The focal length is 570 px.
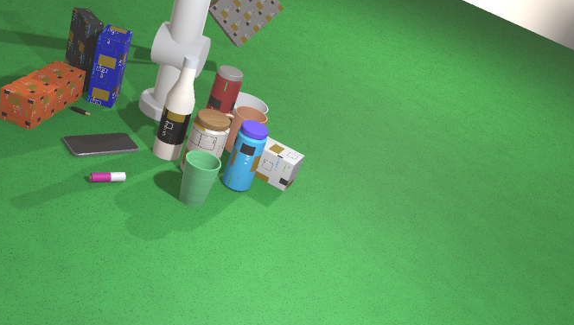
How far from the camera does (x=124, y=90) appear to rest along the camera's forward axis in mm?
1454

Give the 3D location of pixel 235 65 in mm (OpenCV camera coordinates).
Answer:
(-169, -319, 1868)

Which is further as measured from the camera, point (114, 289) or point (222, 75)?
point (222, 75)

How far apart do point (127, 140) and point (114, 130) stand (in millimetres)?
54

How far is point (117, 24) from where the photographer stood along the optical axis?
1.83 m

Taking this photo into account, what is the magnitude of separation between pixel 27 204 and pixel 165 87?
19.00 inches

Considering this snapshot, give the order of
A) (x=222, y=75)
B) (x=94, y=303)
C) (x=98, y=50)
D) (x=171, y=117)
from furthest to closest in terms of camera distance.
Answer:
1. (x=222, y=75)
2. (x=98, y=50)
3. (x=171, y=117)
4. (x=94, y=303)

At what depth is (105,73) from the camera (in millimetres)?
1307

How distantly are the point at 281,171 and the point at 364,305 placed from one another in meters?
0.37

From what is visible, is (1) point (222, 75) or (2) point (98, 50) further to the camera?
(1) point (222, 75)

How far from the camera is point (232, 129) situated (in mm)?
1345

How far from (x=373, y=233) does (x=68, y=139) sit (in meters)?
0.68

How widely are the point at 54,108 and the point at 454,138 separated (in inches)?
51.56

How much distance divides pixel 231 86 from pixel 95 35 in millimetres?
333

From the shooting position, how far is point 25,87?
1.16 m

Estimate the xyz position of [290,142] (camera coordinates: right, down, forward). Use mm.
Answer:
(8, -54, 1518)

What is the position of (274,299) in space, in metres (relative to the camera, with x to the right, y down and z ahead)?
(-0.022, 0.235, 0.979)

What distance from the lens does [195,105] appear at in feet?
4.97

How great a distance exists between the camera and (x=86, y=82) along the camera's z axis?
1.36 metres

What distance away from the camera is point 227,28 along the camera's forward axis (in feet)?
5.76

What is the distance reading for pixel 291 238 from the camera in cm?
114.7

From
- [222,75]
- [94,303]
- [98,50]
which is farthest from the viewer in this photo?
[222,75]
